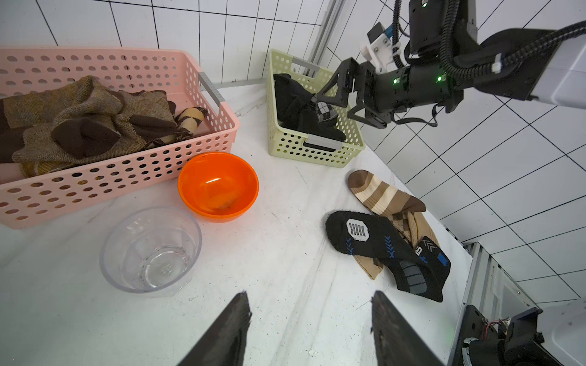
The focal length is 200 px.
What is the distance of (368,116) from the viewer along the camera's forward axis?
36.7 cm

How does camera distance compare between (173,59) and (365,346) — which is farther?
(173,59)

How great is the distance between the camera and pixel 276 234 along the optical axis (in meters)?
0.36

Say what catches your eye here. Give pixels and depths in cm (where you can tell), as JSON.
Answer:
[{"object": "clear bowl", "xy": [150, 250]}, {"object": "brown striped sock", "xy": [380, 195], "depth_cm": 47.5}, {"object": "pink basket", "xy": [127, 177], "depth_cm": 27.7}, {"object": "orange bowl", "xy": [218, 186], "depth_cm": 34.3}]

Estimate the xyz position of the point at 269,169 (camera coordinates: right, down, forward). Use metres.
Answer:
(-0.068, -0.028, 0.426)

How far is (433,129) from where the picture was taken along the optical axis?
0.55 m

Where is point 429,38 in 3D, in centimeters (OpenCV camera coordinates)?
(15.8, -17.0, 25.7)

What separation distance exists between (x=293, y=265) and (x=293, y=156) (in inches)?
8.58

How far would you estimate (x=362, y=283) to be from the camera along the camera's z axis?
37.5 centimetres

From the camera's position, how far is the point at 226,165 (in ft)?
1.12

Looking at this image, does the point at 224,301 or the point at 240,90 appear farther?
the point at 240,90

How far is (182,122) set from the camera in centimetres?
34.4

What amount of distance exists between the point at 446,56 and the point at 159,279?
0.43m

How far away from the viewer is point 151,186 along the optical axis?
0.32 metres

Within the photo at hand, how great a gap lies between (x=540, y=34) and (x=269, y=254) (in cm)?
39.4

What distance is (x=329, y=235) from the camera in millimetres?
384

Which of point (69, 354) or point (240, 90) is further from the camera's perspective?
point (240, 90)

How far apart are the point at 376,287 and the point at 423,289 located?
84 millimetres
